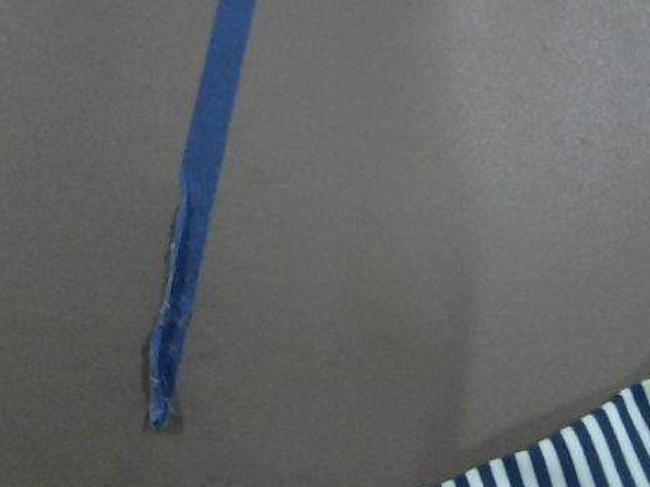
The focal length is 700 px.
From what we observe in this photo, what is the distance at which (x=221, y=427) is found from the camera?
0.552 feet

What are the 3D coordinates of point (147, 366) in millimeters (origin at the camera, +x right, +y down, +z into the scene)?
(-42, 29, 170)

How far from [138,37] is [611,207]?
13.3 cm

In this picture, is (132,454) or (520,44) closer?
(132,454)

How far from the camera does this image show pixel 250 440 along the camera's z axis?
0.168m

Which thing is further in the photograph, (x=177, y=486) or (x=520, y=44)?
(x=520, y=44)

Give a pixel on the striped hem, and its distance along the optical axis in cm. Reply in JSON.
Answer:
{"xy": [644, 474], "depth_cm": 16.8}

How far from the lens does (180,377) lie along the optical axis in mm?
170

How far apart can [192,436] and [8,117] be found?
9.3cm

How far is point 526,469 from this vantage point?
0.167 meters

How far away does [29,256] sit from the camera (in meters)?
0.175

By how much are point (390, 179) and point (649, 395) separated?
3.27 inches

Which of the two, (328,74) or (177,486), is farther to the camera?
(328,74)

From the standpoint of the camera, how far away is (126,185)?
17.9cm

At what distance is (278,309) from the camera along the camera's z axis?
174 mm

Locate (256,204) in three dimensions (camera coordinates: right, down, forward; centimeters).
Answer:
(-1.7, -1.0, 17.9)

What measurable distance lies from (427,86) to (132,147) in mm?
79

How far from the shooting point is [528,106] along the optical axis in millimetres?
186
